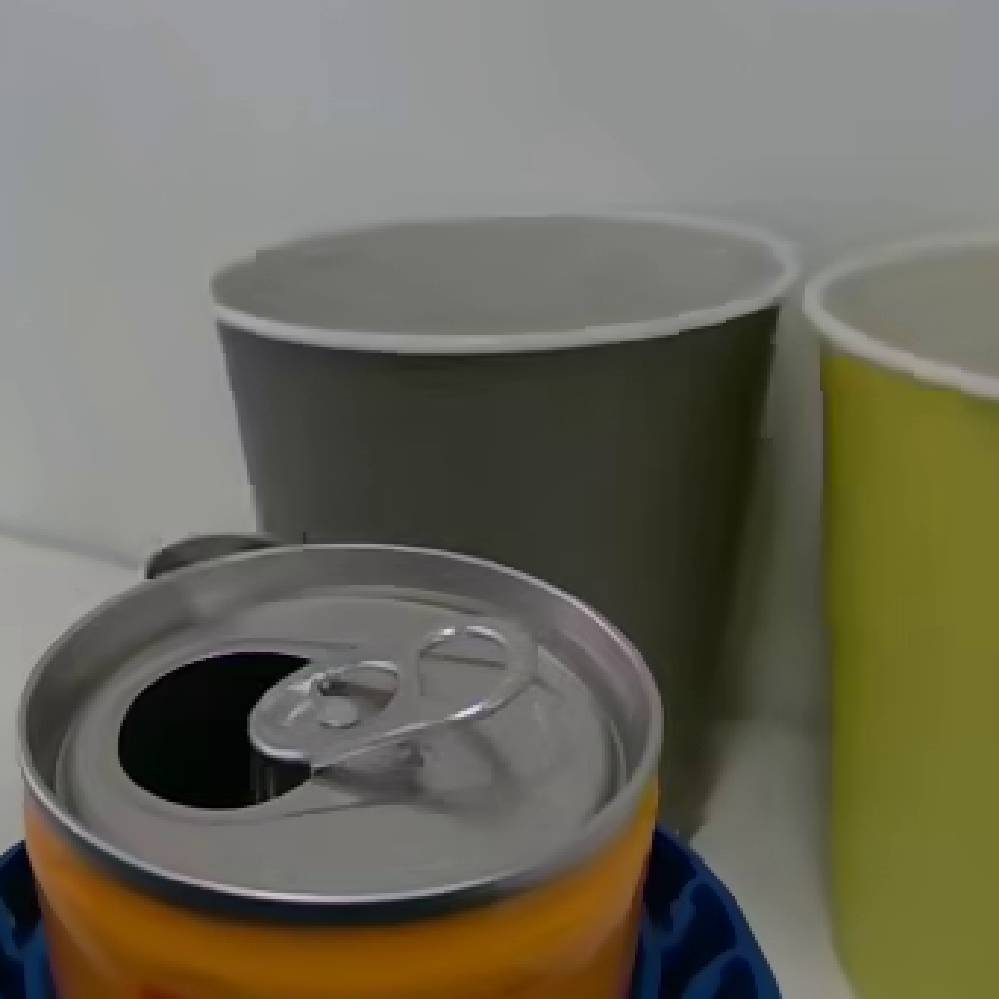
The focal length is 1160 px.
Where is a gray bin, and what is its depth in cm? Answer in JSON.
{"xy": [500, 439], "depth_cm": 32.7}
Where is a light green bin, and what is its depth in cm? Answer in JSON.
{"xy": [953, 674], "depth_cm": 29.3}
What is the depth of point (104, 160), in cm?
62.0
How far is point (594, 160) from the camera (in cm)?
46.7
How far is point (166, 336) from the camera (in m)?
0.64
